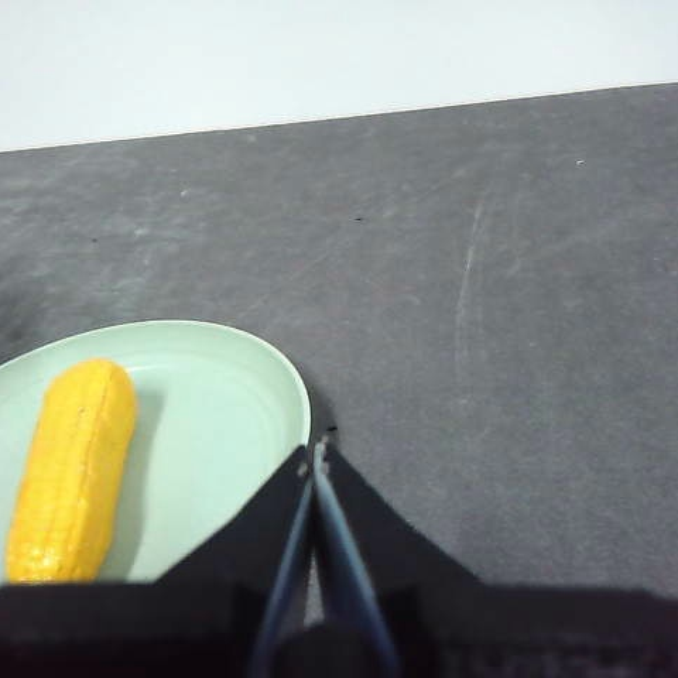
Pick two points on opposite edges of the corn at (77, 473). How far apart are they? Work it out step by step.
Physical size: about 3.7 cm
Edges: (27, 464), (118, 482)
Size in pixels = sqrt((118 - 27)^2 + (482 - 464)^2) = 93 px
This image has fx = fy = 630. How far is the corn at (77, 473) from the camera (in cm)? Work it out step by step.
Distance = focal length * physical size / size in pixels = 630 * 3.7 / 93 = 25.1 cm
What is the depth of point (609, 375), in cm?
31.9
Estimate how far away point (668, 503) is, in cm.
25.3
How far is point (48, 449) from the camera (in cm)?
26.6
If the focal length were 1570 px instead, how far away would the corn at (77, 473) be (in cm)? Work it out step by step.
Distance = focal length * physical size / size in pixels = 1570 * 3.7 / 93 = 62.5 cm
